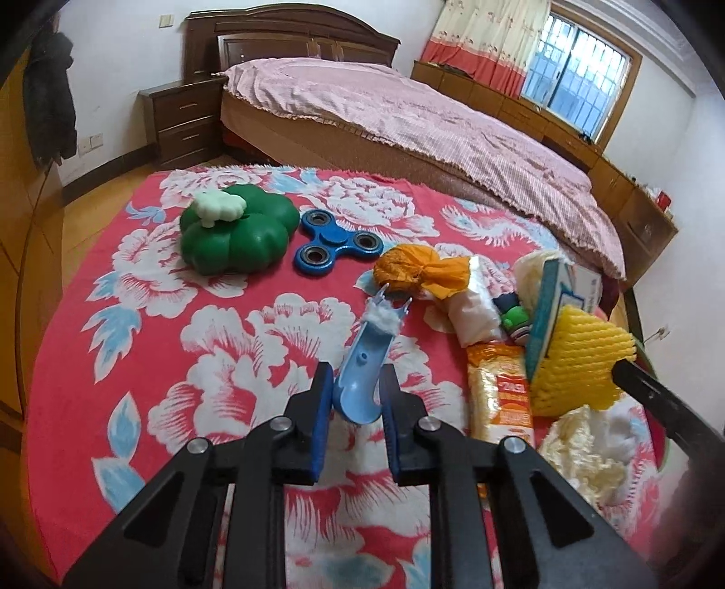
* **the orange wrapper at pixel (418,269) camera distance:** 18.8 cm.
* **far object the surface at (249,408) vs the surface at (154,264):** The surface at (154,264).
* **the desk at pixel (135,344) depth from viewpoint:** 12.9 cm.
